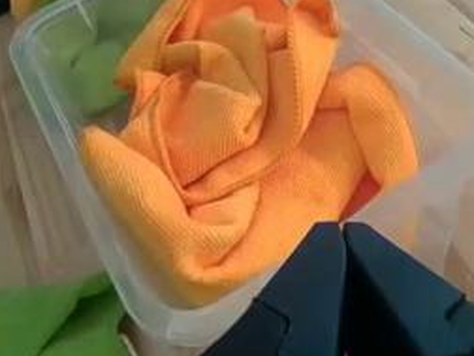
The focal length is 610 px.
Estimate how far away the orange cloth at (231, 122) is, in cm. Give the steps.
Actual size: about 13.6 cm
Opposite edges: (111, 204), (334, 54)
Size in pixels = sqrt((334 - 111)^2 + (204 - 54)^2) = 269 px
Depth = focal length * actual size / size in pixels = 610 * 13.6 / 269 = 30.8 cm
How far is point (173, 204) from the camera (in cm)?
28.0
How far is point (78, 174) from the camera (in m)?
0.295
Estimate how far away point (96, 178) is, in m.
0.287
